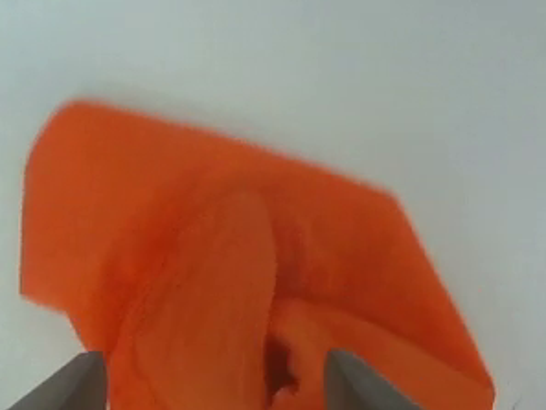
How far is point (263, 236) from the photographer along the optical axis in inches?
16.12

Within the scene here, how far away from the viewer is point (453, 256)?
17.26 inches

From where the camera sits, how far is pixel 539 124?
465 millimetres

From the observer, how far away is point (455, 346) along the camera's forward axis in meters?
0.411

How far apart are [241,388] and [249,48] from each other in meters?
0.215

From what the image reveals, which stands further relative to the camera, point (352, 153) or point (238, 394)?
point (352, 153)

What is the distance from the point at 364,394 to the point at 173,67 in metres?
0.371

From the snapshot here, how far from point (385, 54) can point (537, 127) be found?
4.10 inches

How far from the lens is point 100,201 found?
40.7 cm

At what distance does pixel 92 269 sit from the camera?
0.387 meters

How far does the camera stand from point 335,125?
17.97 inches

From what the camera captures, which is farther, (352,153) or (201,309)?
(352,153)

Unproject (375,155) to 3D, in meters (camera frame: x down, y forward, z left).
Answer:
(-0.029, 0.453, -0.062)

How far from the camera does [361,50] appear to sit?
0.471 metres

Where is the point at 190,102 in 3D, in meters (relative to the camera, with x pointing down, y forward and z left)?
(-0.063, 0.457, 0.052)

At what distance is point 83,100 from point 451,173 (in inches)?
9.03

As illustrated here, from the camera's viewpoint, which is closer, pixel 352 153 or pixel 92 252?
pixel 92 252

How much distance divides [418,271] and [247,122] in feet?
0.452

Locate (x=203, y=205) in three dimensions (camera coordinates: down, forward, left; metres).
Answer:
(0.000, 0.414, 0.041)

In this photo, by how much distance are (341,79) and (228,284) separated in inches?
6.06

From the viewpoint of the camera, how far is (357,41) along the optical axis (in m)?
0.472
